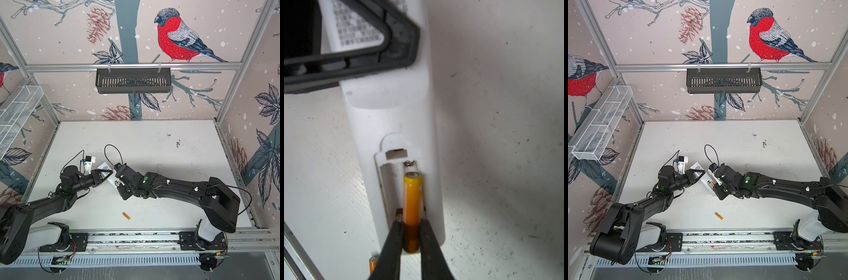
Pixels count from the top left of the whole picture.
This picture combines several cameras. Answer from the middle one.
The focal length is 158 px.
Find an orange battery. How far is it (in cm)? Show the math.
Position in the image: (412, 196)
Opposite edges: (410, 252), (413, 172)
Span in pixels = √((413 − 410)² + (252 − 172)²) = 80 px
Actual span ≈ 4.3 cm
Depth = focal length × actual span ÷ span in pixels = 158 × 4.3 ÷ 80 = 8.5 cm
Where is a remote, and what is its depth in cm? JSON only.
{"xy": [388, 108], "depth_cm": 8.0}
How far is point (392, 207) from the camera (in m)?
0.101
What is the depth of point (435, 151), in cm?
9.0
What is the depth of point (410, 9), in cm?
6.8
